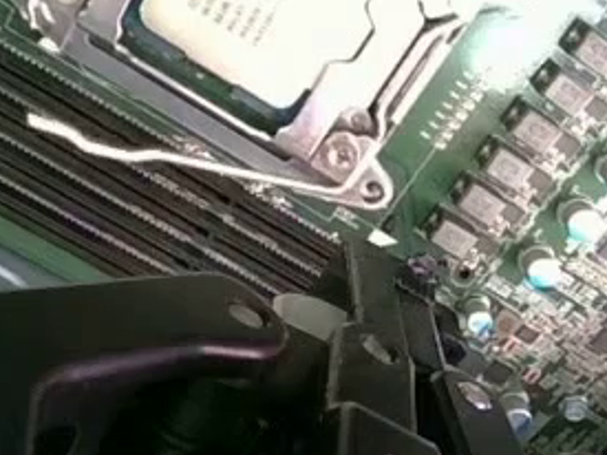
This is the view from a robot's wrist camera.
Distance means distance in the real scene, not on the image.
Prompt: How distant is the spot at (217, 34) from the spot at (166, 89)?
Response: Approximately 1.9 centimeters.

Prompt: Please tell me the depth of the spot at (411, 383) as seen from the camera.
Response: 11.6 centimeters from the camera.

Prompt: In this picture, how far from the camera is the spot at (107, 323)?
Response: That's 9.5 centimeters.

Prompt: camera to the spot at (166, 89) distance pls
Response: The spot at (166, 89) sits about 20.3 centimeters away.

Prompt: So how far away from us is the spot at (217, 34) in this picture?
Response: It's roughly 19.2 centimeters from the lens.

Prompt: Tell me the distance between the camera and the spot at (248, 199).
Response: Its depth is about 21.4 centimeters.

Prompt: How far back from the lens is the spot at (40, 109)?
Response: Looks like 20.6 centimeters.

